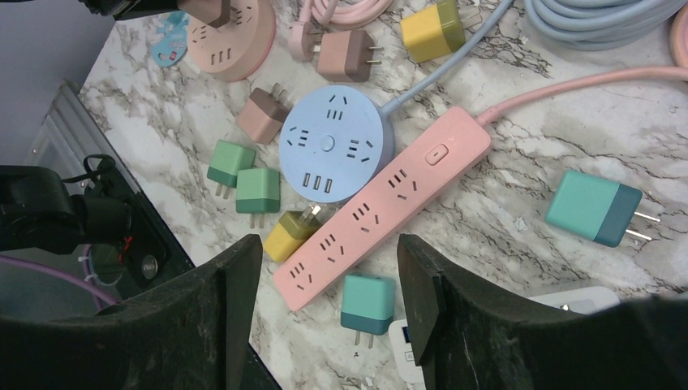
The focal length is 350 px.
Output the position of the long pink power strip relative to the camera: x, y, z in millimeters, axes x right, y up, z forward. (29, -8, 294)
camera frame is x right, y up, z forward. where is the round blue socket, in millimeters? (-9, 49, 316)
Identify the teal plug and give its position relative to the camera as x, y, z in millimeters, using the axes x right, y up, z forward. (17, -89, 296)
